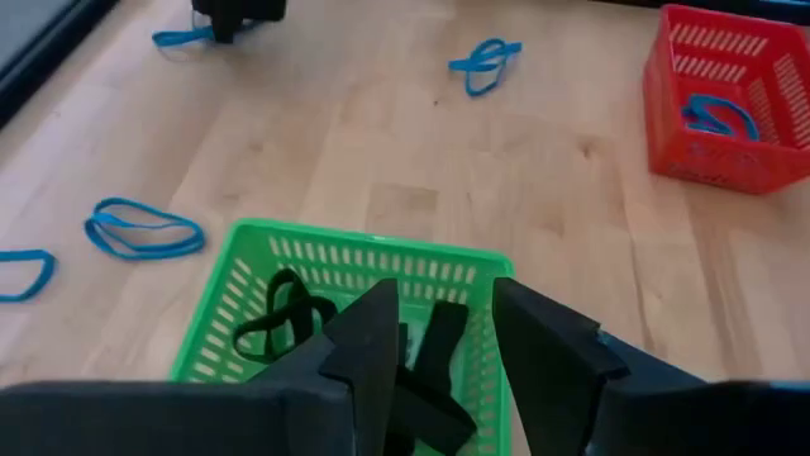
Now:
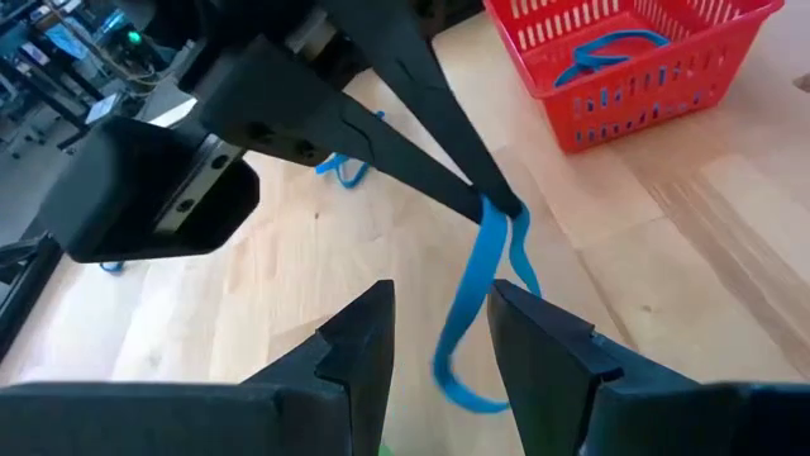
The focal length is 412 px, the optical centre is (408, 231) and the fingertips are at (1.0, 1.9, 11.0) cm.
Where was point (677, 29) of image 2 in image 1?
[769, 129]
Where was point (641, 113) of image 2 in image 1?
[716, 174]
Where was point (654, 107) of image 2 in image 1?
[727, 175]
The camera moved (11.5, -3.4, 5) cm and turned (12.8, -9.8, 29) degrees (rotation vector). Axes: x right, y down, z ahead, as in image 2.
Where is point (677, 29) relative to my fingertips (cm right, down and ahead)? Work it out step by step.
Match in image 1: (769, 129)
Lens distortion: small
With the camera's turn undone = (769, 129) rotated by (-12.8, 9.8, -29) degrees = (788, 20)
Shift in x = 788 - 677 = 111 px
Pixels from centre = 788 - 408 = 380 px
Depth = (focal length · move right - pixels from centre · move ahead) / shift = (412 · 11.5 - 380 · 5) / 111 = (4738 - 1900) / 111 = 2838 / 111 = 25.6 cm
Right of the camera ≈ 17.0 cm
Down from the camera ≈ -12.8 cm
Offset = (right, down, depth) - fingertips = (17.0, -12.8, 25.6) - (1.0, 1.9, 11.0) = (16.0, -14.7, 14.6) cm
Between the fingers? no
